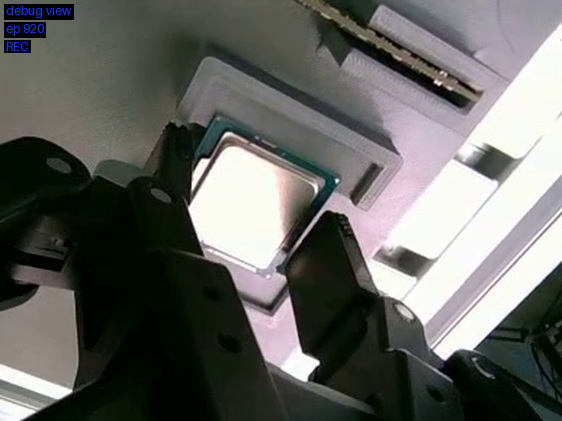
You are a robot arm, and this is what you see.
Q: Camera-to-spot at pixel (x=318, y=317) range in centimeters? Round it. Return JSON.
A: {"answer_cm": 14}
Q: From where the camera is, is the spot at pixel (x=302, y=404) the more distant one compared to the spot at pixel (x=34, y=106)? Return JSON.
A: {"answer": false}
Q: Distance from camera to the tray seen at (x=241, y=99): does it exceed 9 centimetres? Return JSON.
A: {"answer": true}
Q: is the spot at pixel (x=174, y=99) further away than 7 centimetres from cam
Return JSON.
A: {"answer": true}
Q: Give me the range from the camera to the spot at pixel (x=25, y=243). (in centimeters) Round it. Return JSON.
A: {"answer_cm": 10}
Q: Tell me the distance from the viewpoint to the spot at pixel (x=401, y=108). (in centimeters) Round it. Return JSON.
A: {"answer_cm": 16}
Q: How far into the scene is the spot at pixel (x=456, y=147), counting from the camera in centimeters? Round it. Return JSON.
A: {"answer_cm": 17}
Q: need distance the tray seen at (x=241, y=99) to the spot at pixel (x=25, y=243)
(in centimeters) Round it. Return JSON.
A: {"answer_cm": 6}
